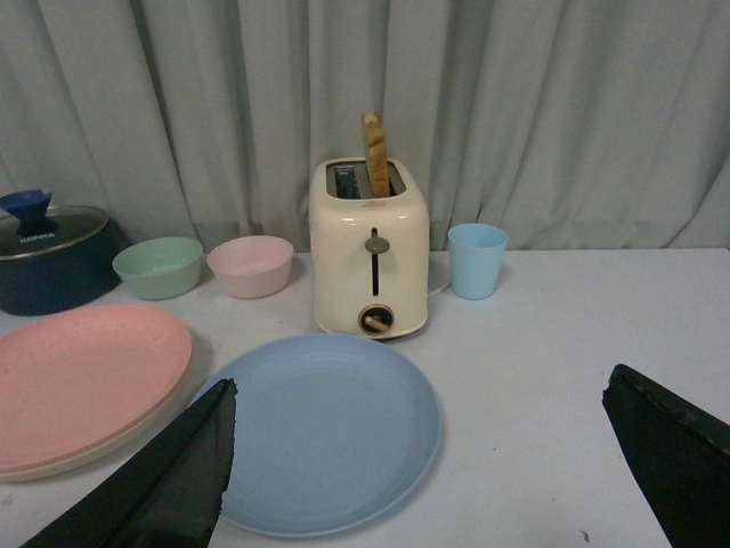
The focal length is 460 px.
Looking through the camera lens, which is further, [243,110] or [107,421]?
[243,110]

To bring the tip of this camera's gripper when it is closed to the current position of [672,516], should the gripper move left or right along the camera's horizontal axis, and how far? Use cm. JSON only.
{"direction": "right", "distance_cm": 4.8}

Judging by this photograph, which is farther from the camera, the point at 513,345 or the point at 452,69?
the point at 452,69

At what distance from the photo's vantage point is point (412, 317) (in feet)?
1.708

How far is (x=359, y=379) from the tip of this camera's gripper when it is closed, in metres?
0.386

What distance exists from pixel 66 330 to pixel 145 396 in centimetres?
16.8

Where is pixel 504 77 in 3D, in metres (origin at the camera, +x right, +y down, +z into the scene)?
(0.176, -0.257, 0.572)

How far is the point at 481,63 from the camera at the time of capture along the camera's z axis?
0.572m

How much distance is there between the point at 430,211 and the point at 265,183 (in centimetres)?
24.6

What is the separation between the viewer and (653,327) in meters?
0.560

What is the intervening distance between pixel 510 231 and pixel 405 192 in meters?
0.279

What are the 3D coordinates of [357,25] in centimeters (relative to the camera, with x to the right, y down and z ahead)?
(-1.0, -30.6, 54.5)

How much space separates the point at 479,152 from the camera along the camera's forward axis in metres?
0.624

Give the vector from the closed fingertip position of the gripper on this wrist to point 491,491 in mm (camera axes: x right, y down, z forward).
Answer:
(95, 150, 268)

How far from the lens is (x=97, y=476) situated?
385mm

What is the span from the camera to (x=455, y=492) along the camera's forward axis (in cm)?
36.8

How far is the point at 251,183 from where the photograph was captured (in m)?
0.665

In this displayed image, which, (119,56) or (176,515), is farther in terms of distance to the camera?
(119,56)

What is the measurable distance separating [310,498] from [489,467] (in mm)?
154

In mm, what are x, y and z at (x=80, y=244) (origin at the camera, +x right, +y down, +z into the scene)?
(-372, -45, 588)

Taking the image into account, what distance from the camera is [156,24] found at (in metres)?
0.563

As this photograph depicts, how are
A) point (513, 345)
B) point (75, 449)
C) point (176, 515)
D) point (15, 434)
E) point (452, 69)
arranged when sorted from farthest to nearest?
point (452, 69) → point (513, 345) → point (15, 434) → point (75, 449) → point (176, 515)

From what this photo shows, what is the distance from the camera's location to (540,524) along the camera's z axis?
345mm

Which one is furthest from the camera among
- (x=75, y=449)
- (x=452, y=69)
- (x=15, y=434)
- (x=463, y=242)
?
(x=463, y=242)

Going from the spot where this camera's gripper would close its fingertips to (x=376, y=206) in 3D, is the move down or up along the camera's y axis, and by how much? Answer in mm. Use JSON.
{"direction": "up", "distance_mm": 98}

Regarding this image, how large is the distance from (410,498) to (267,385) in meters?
0.186

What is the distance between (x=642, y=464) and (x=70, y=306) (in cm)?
69.2
